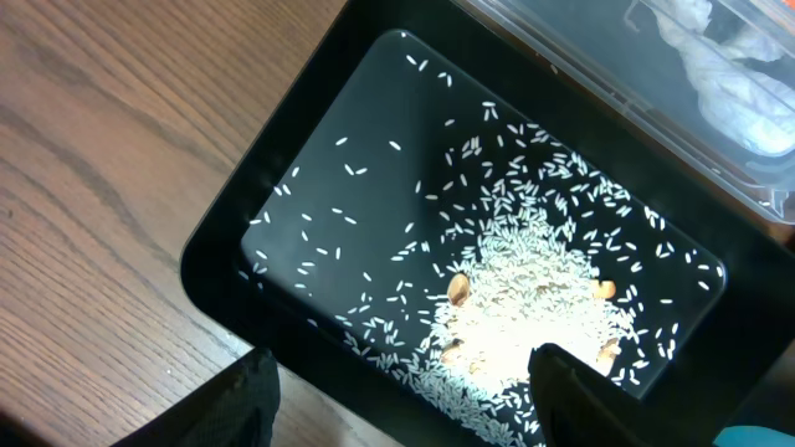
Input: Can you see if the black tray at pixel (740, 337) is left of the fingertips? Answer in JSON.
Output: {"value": false}
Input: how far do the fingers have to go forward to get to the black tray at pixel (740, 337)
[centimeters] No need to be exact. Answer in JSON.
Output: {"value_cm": 10}
